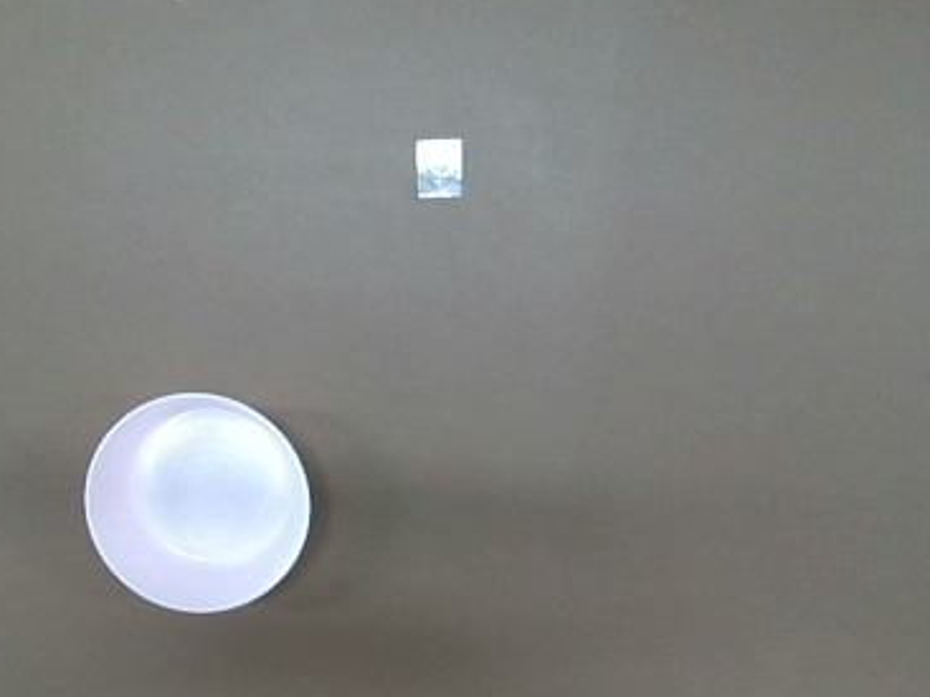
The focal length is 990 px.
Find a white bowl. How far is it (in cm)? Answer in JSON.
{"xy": [198, 505], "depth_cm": 57.1}
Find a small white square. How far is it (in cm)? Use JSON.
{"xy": [439, 155], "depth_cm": 53.1}
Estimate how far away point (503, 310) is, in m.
0.547
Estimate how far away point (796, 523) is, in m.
0.570
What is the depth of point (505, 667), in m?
0.590
